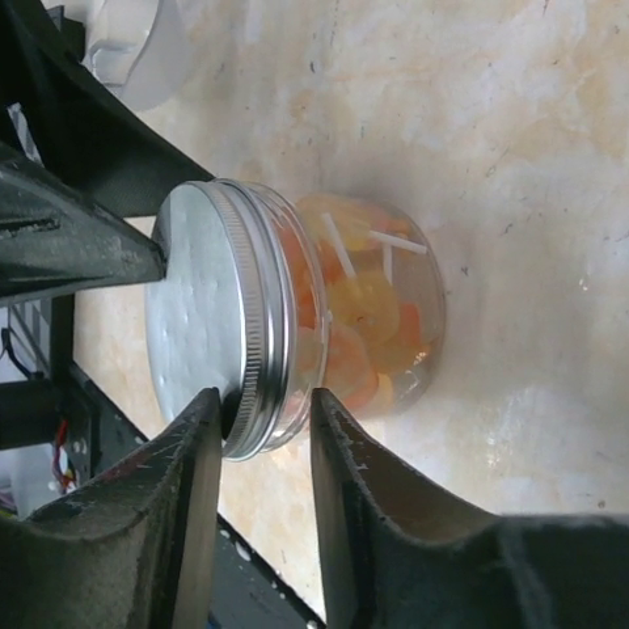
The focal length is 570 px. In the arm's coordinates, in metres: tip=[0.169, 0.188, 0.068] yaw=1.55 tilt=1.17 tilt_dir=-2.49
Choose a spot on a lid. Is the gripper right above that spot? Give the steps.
Lid: pixel (215, 308)
Where the gripper would land: (367, 383)
Error right in the picture ≈ -0.010 m
Error up in the picture ≈ 0.023 m
Picture right, in the arm's axes = (cos(yaw), sin(yaw)) = (cos(1.55), sin(1.55)) = (0.021, 1.000)
Picture up, in the arm's axes = (-sin(yaw), cos(yaw)) = (-1.000, 0.021)
Move = error right * picture right + error up * picture up = -0.010 * (0.021, 1.000) + 0.023 * (-1.000, 0.021) = (-0.023, -0.010) m
Goal = tip + move = (0.169, 0.188) + (-0.023, -0.010) = (0.146, 0.178) m
Length of the move = sqrt((-0.023)^2 + (-0.010)^2) = 0.025 m
Lined up (within 0.02 m)? 0.025 >= 0.02, so no
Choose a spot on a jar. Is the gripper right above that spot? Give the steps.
Jar: pixel (296, 302)
Where the gripper would land: (367, 383)
Error right in the picture ≈ 0.007 m (as if seen from straight overhead; perspective puts the point's pixel left of the landing spot)
Error up in the picture ≈ 0.025 m
Picture right, in the arm's axes = (cos(yaw), sin(yaw)) = (cos(1.55), sin(1.55)) = (0.021, 1.000)
Picture up, in the arm's axes = (-sin(yaw), cos(yaw)) = (-1.000, 0.021)
Move = error right * picture right + error up * picture up = 0.007 * (0.021, 1.000) + 0.025 * (-1.000, 0.021) = (-0.025, 0.008) m
Goal = tip + move = (0.169, 0.188) + (-0.025, 0.008) = (0.144, 0.196) m
Length of the move = sqrt((-0.025)^2 + 0.008^2) = 0.026 m
Lined up (within 0.02 m)? 0.026 >= 0.02, so no
